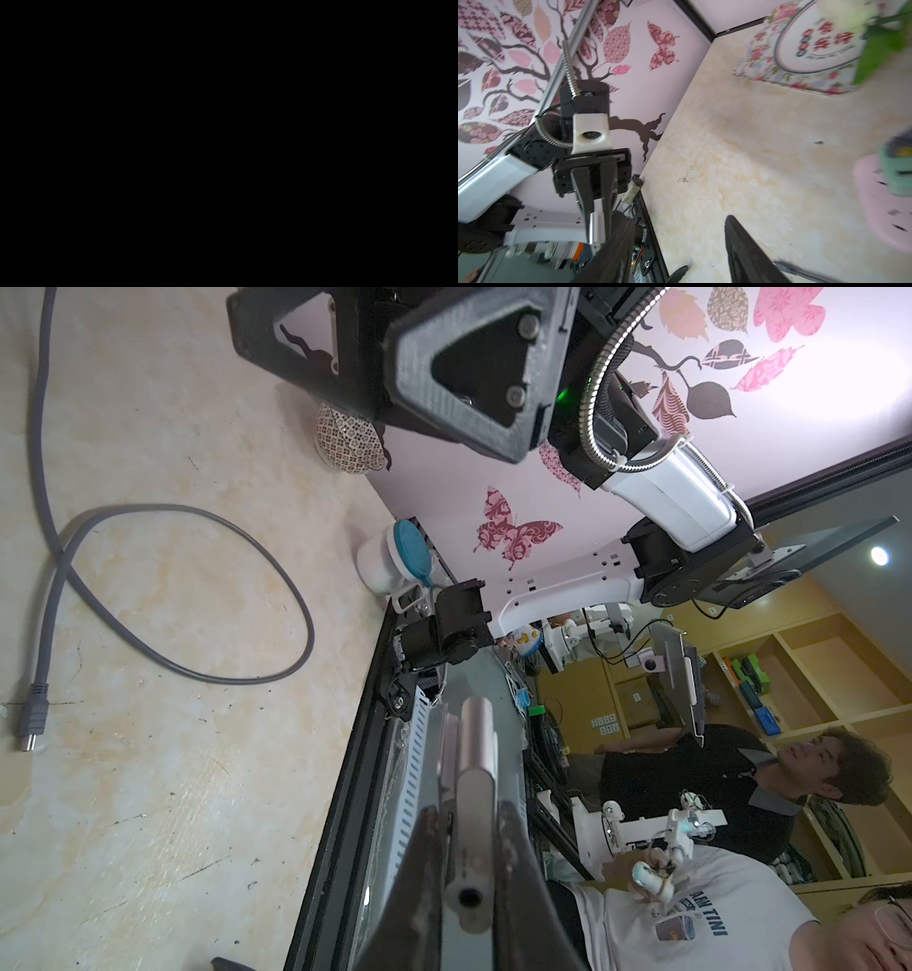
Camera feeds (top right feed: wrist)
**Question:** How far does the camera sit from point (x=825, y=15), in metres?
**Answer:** 0.326 metres.

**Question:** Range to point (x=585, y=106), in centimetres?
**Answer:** 17.5 centimetres.

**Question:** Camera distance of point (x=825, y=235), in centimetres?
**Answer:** 21.7 centimetres.

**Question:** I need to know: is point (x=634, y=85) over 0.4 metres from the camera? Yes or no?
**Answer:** Yes.

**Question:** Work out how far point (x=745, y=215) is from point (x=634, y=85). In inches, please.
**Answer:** 24.1 inches.

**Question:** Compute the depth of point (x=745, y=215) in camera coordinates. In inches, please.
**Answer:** 12.2 inches.

